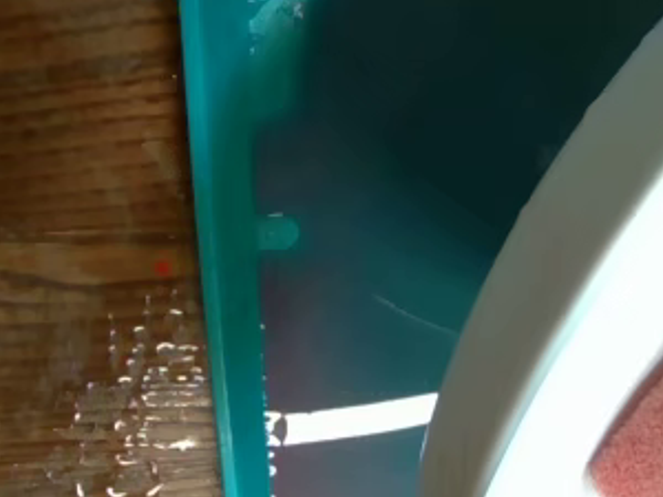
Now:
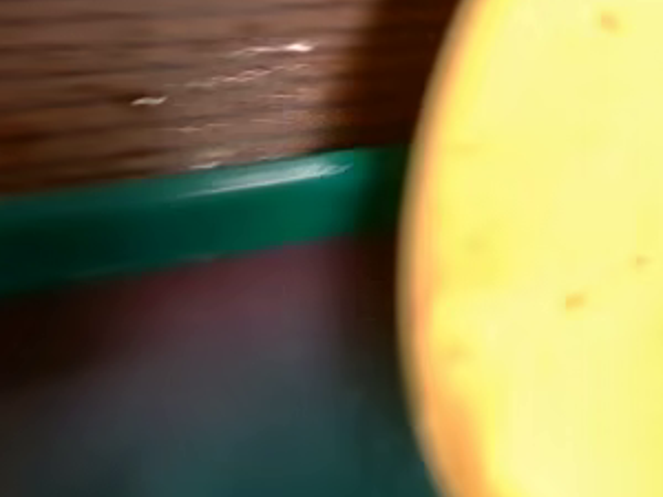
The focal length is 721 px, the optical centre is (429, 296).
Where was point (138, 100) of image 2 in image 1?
out of view
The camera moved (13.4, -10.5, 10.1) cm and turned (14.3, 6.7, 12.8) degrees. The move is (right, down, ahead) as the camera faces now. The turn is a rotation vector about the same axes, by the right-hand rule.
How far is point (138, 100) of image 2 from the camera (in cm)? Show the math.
In image 1: out of view, so can't triangulate
Depth ≈ 12.3 cm
